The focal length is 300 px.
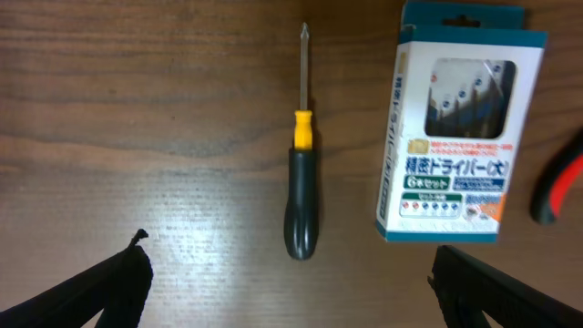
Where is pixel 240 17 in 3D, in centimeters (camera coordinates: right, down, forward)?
(-2.9, -8.7, 17.6)

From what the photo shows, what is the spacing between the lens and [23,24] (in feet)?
0.57

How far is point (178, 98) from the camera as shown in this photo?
18.6cm

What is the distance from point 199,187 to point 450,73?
0.579 feet

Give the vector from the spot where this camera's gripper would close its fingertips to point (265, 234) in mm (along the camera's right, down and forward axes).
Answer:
(-16, 16, 116)

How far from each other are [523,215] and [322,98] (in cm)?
17.2

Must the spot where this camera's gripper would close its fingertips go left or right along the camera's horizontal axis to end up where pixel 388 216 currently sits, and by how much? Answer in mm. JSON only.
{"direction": "right", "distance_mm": 64}

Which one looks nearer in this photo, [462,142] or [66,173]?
[462,142]

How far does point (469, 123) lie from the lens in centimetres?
18.3

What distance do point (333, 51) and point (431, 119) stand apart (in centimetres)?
7.4

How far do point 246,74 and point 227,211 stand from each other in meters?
0.09

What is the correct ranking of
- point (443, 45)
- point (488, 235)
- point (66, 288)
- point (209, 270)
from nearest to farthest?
point (66, 288), point (443, 45), point (488, 235), point (209, 270)

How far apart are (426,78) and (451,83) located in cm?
2.8

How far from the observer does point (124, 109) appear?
187mm

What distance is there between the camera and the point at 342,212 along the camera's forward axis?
209 millimetres

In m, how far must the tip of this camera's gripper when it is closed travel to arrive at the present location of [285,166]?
0.11

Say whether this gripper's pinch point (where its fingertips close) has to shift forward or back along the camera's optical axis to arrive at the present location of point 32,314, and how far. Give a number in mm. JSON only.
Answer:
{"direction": "back", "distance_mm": 37}

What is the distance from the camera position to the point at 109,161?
19.5cm

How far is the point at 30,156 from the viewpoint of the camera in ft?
0.63

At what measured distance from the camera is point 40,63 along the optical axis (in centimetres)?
17.8

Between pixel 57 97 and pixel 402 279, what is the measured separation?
26.8cm

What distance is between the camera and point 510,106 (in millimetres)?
171

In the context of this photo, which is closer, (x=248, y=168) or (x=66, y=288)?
(x=66, y=288)

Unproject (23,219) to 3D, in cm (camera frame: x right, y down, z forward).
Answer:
(-18.4, 3.9, 20.2)

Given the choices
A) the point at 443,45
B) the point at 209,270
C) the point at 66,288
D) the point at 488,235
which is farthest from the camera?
the point at 209,270

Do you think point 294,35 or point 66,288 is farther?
point 294,35

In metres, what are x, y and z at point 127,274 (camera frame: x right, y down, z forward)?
(-0.046, 0.032, 0.084)
